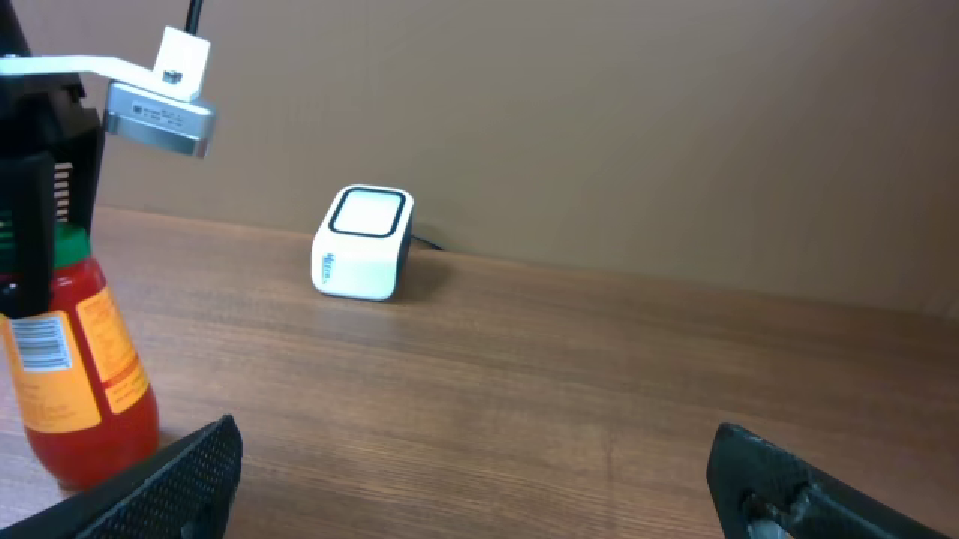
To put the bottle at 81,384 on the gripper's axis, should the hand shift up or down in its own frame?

down

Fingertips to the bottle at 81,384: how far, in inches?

~10.5 in

